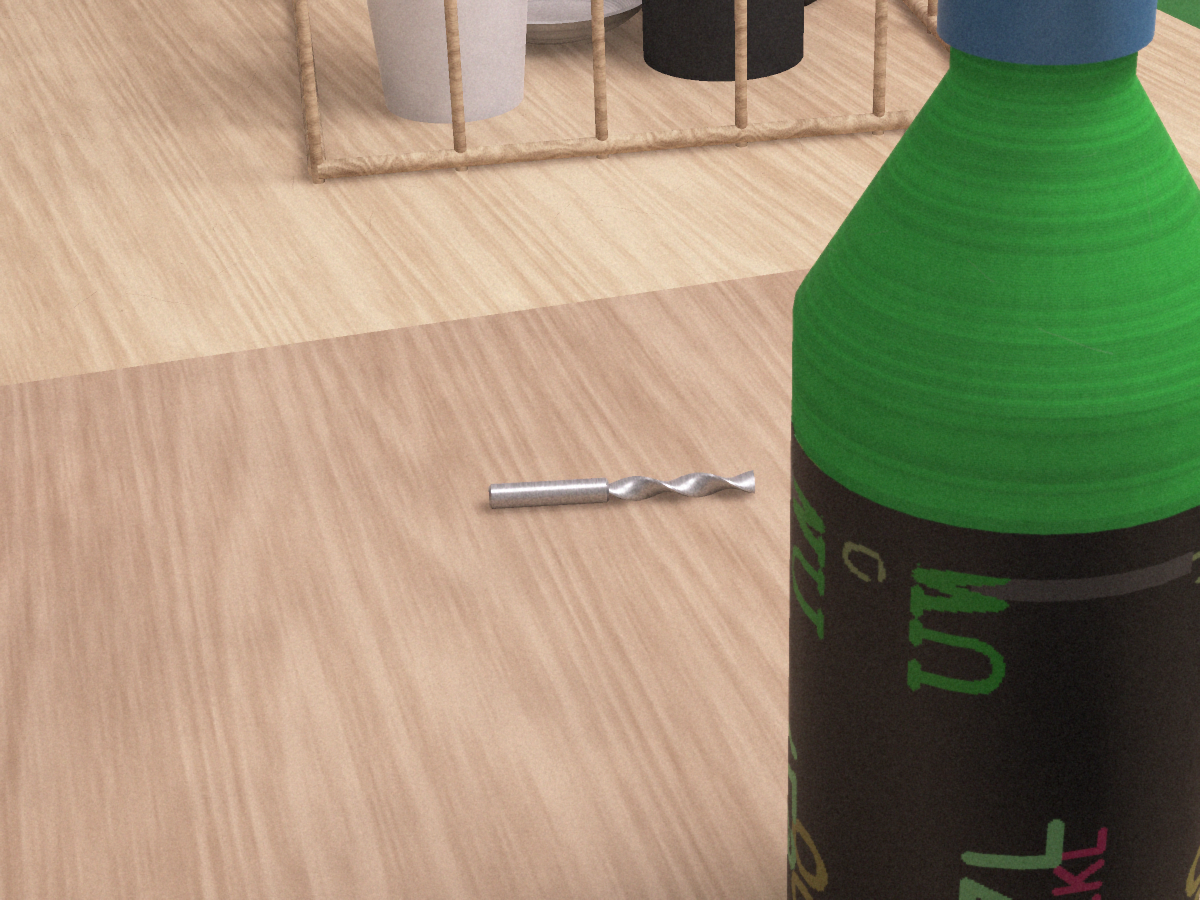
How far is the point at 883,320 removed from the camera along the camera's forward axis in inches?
12.31

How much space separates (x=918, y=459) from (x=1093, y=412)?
25mm

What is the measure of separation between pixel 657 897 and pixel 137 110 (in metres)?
0.474

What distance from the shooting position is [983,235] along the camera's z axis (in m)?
0.305

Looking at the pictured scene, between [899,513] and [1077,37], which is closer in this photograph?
[1077,37]

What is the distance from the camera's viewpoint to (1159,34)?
2.749 feet

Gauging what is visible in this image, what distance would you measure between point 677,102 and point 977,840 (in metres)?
0.489

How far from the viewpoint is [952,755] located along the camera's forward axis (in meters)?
0.332

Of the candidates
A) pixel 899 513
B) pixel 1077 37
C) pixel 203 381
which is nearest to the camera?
pixel 1077 37

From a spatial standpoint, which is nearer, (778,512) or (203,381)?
(778,512)

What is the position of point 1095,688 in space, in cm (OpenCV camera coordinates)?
(7.2, 3.5, 32.4)

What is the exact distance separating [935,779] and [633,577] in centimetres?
18.3

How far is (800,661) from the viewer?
0.353m

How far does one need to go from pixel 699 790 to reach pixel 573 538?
0.334 feet

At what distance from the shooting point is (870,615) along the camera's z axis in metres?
0.330

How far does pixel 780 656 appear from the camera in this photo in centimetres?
48.2

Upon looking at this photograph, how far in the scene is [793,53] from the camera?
0.817 metres

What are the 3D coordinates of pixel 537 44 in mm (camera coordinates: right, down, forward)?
(-24, -155, 852)

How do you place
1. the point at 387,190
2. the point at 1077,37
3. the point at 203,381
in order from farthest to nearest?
the point at 387,190 > the point at 203,381 > the point at 1077,37

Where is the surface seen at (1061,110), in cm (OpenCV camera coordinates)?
(6.3, -4.6, 30.3)

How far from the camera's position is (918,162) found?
314 mm

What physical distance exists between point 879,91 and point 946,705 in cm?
45.0
